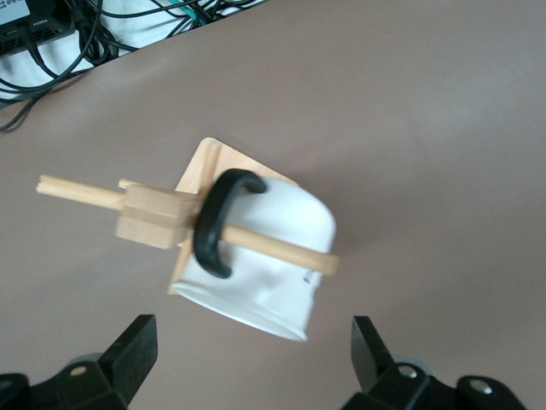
Is distance camera to the spot at pixel (x=130, y=89) smaller than 30 cm? Reply YES or NO.
NO.
Work out how far the spot at pixel (x=419, y=177) is from the camera's viewpoint. Use cm.
50 cm.
I'd like to know the distance between the spot at pixel (x=408, y=273) and the spot at pixel (x=224, y=331). Use cm.
29 cm.
Let me know the depth of the spot at pixel (x=224, y=331). Use cm.
49 cm.
